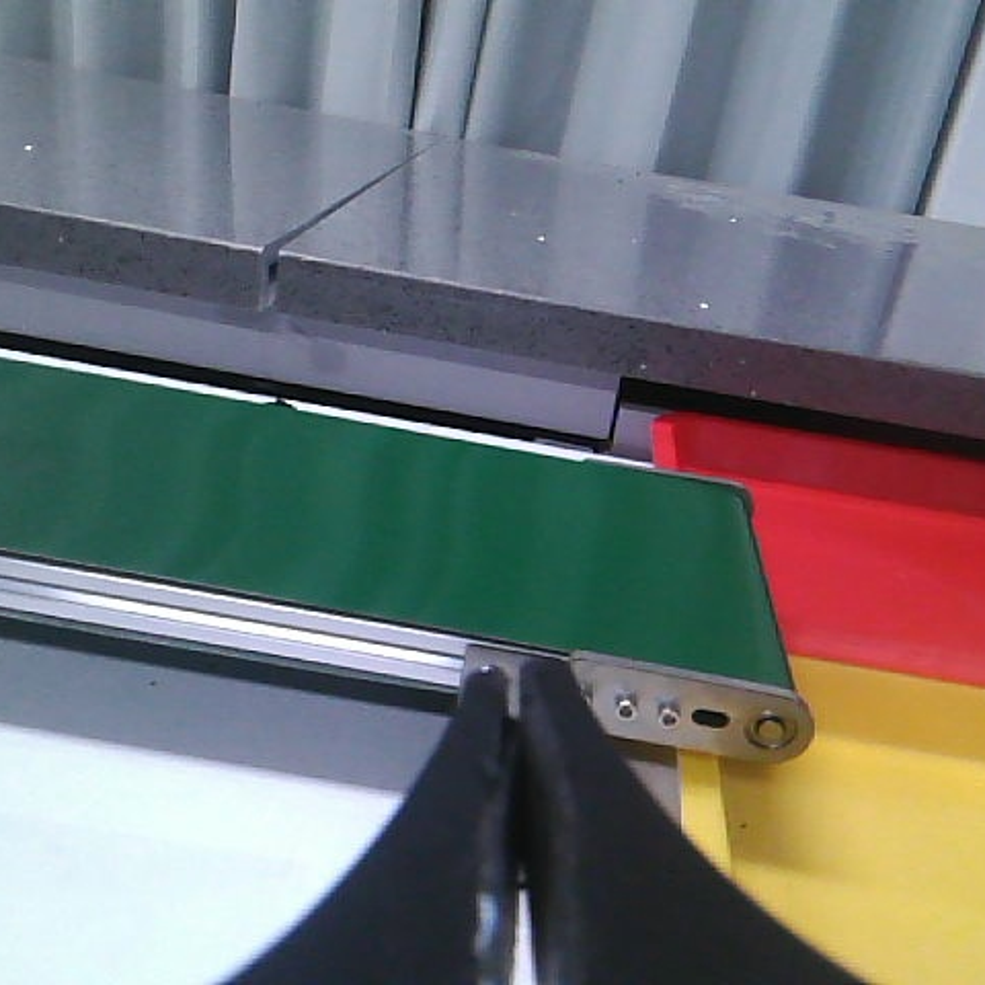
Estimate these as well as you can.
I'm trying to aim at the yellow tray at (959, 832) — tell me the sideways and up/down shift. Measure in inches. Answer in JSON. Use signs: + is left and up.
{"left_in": -6.4, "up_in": -7.2}
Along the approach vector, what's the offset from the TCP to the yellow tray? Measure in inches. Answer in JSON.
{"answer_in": 7.9}
